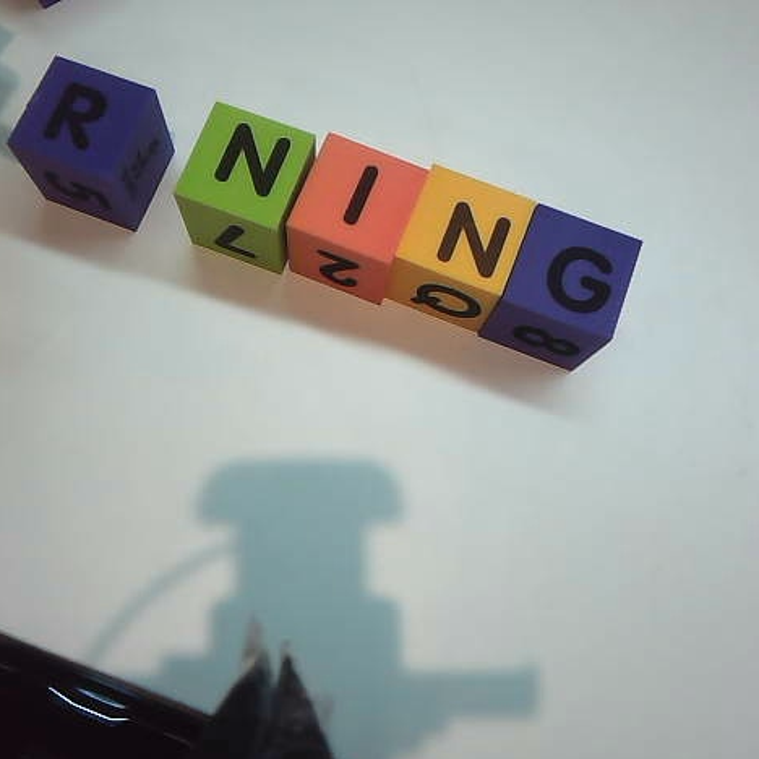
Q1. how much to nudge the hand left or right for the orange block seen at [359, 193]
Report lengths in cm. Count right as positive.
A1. 1.1

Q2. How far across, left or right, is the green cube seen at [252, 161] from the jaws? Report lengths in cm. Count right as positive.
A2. -3.8

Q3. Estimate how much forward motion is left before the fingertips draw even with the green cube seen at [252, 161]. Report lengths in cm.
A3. 27.8

